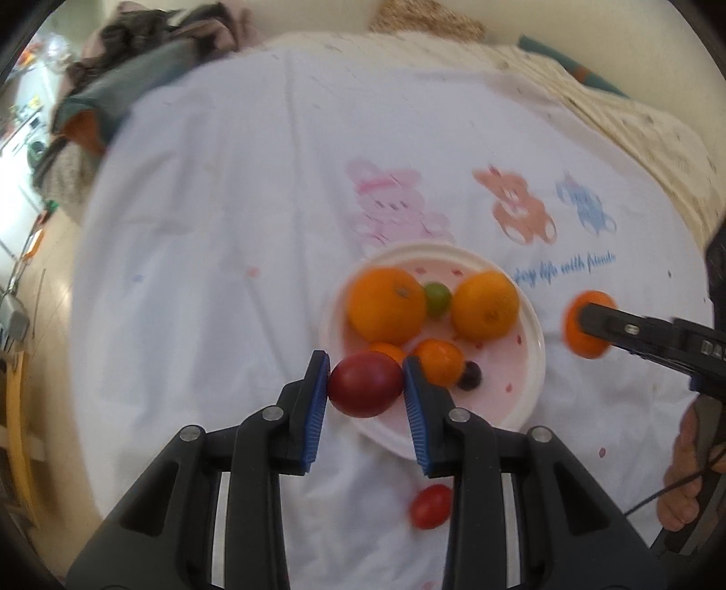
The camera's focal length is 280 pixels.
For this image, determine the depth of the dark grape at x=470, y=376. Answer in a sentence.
The distance between the lens and the dark grape at x=470, y=376 is 0.208 m.
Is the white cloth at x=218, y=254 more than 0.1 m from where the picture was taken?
yep
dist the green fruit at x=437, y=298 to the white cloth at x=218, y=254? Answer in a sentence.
A straight line from the green fruit at x=437, y=298 to the white cloth at x=218, y=254 would be 0.207 m long.
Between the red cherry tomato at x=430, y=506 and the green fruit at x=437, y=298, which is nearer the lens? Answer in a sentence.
Between the green fruit at x=437, y=298 and the red cherry tomato at x=430, y=506, the one that comes first in depth is the red cherry tomato.
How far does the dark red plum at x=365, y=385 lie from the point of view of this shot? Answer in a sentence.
In camera coordinates, the dark red plum at x=365, y=385 has a depth of 0.100 m.
